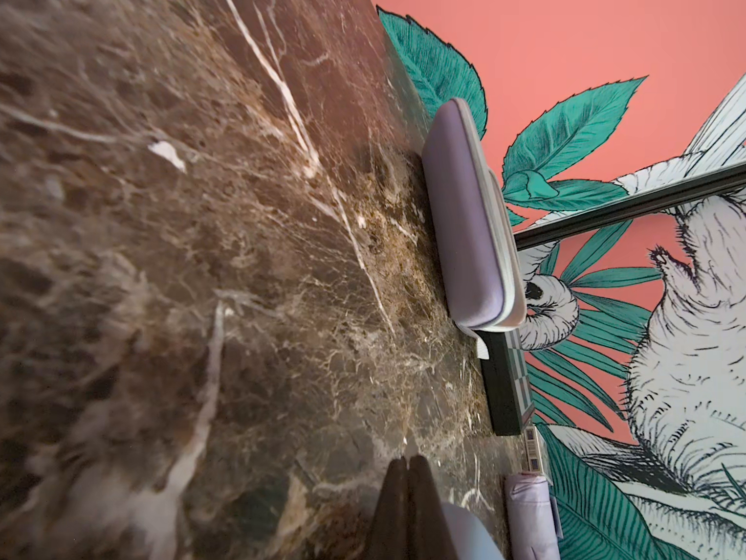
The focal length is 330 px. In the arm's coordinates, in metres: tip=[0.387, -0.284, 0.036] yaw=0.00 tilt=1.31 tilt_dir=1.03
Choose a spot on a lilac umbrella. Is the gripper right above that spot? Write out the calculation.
Lilac umbrella: at (533, 528)
Spot straight below the gripper: (309, 473)
Error right in the image: about 0.272 m
Error up in the image: about -0.037 m
Image right, in the arm's axes = (cos(yaw), sin(yaw)) = (cos(0.00), sin(0.00)) = (1.000, 0.000)
Image up, in the arm's axes = (-sin(yaw), cos(yaw)) = (0.000, 1.000)
Move = error right * image right + error up * image up = 0.272 * (1.000, 0.000) + (-0.037) * (0.000, 1.000) = (0.272, -0.037) m
Goal = tip + move = (0.387, -0.284) + (0.272, -0.037) = (0.659, -0.321) m
Length of the move = sqrt(0.272^2 + (-0.037)^2) = 0.275 m
Lined up (within 0.02 m)? 0.275 >= 0.02, so no
